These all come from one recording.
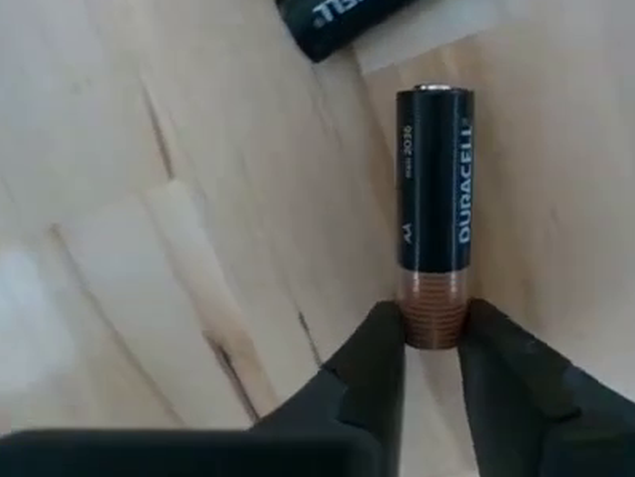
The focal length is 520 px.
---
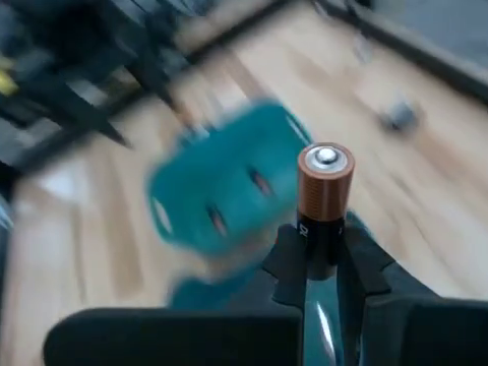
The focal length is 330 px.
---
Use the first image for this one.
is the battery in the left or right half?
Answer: Right.
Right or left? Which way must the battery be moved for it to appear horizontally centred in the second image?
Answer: Left.
